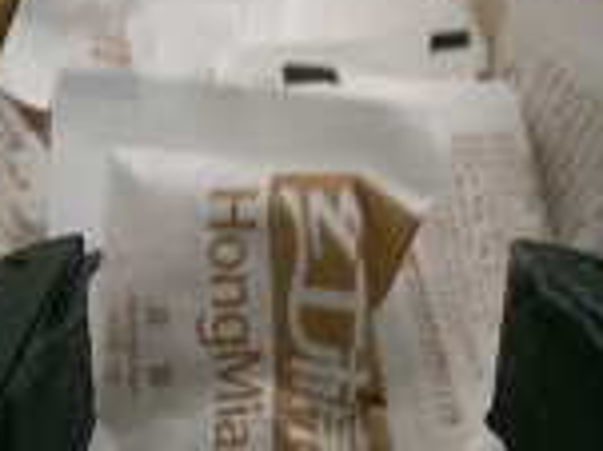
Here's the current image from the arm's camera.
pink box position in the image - not found
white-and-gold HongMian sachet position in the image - (261, 361)
